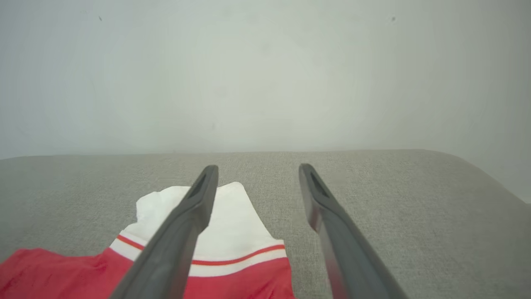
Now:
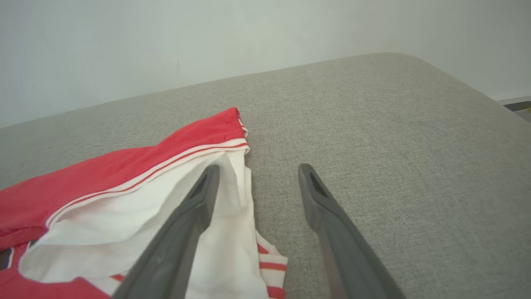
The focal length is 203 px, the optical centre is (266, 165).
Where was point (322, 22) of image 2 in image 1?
[367, 110]
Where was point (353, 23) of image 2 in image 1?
[399, 115]
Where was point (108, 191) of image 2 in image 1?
out of view
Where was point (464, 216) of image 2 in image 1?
out of view
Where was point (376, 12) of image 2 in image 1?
[425, 108]
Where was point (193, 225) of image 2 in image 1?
on the gripper
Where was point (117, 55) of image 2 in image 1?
[159, 108]
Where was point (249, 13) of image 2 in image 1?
[295, 92]
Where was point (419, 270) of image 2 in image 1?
out of view
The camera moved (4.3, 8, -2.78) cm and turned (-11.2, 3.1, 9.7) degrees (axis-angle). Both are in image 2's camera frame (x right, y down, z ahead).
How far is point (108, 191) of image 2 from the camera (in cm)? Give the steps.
Same point in image 1: out of view, so can't triangulate
Estimated depth ≈ 16.6 cm
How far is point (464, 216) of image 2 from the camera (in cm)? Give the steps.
Same point in image 1: out of view, so can't triangulate
Estimated depth ≈ 13.3 cm
